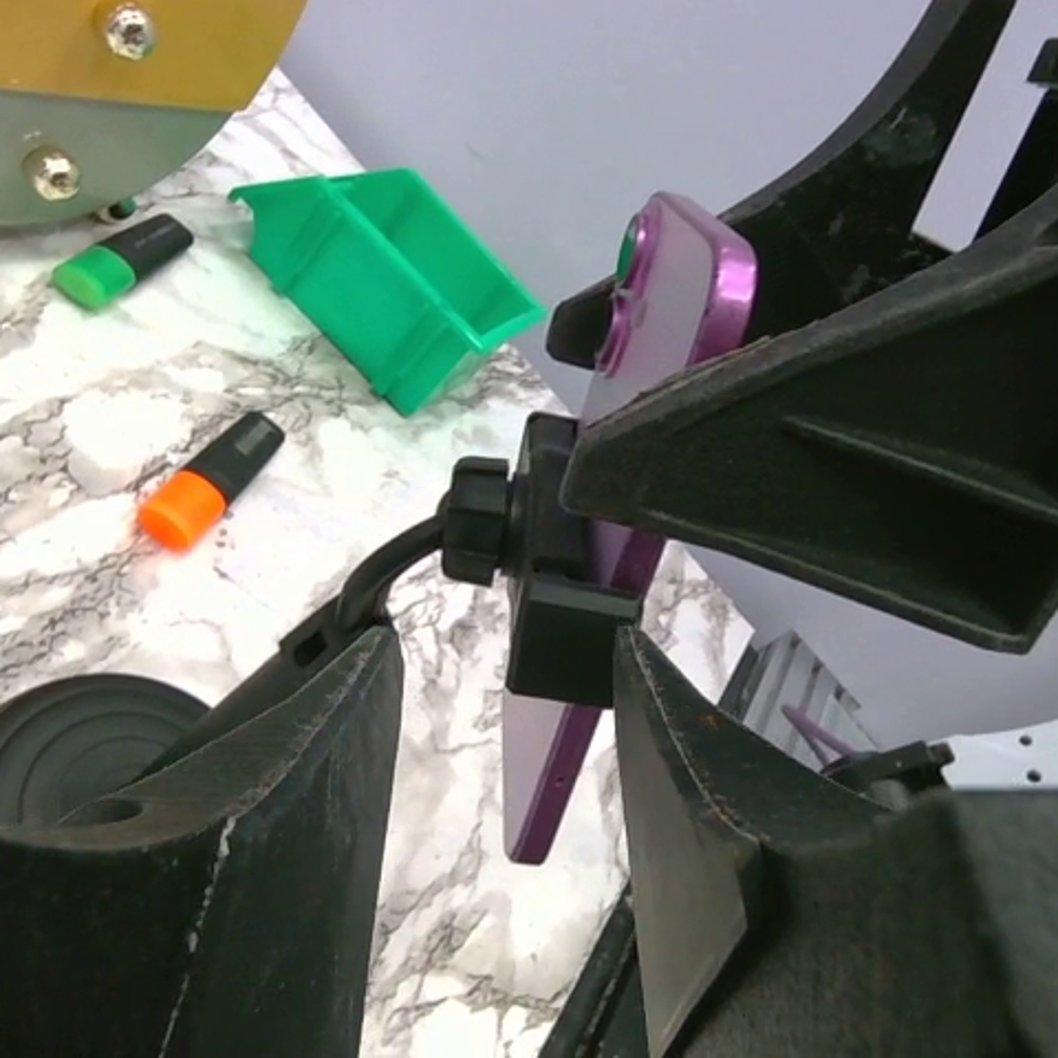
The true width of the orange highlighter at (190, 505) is 2.5 centimeters.
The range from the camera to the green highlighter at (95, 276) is 42.5 centimeters.
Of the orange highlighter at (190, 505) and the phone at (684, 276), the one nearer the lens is the phone.
